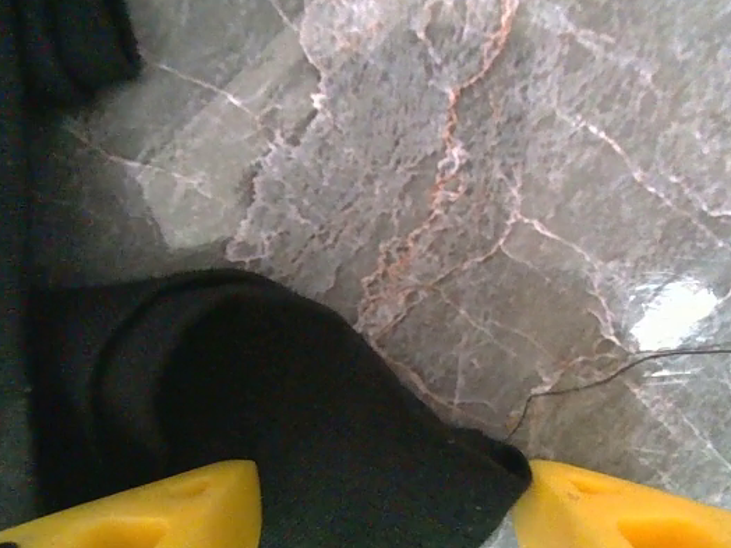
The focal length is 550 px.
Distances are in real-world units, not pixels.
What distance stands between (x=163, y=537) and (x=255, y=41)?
0.065m

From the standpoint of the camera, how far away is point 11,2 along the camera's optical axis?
0.072m

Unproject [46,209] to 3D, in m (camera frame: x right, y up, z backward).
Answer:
(-0.048, 0.010, -0.084)

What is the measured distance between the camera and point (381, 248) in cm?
8.1

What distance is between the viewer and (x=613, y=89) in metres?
0.071

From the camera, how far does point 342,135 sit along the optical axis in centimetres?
7.7

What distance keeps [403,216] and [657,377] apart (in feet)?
0.153

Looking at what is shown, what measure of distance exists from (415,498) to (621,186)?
0.187 feet

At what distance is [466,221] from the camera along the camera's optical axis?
0.257ft

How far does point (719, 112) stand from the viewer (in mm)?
71

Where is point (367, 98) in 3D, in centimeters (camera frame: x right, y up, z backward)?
(0.0, 2.4, -7.5)

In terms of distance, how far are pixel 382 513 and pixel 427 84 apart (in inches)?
2.63

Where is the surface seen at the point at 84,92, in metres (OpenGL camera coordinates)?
(-0.040, 0.026, -0.078)

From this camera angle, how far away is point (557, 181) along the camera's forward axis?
76 millimetres

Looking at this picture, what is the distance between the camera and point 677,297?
0.257 feet

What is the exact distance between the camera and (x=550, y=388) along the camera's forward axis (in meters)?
0.084

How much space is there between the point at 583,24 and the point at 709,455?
6.9cm
